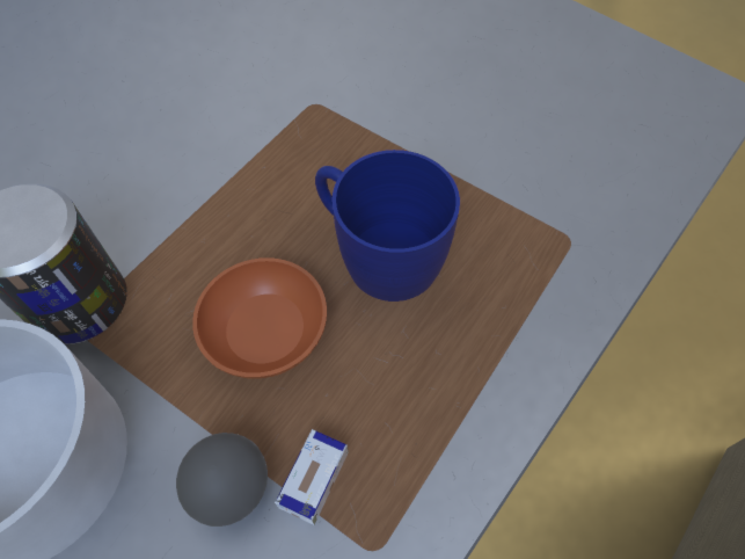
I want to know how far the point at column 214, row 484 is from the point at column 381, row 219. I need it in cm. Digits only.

25.4

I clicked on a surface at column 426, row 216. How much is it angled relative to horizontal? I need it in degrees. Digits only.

82

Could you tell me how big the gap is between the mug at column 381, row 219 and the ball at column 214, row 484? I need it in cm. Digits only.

14.1

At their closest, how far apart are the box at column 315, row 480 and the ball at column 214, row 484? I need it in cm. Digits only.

0.9

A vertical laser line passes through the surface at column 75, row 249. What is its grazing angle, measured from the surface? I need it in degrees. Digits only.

0

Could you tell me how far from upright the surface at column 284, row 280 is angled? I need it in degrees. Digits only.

41

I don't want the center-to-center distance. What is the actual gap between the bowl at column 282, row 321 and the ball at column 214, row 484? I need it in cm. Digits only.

4.1

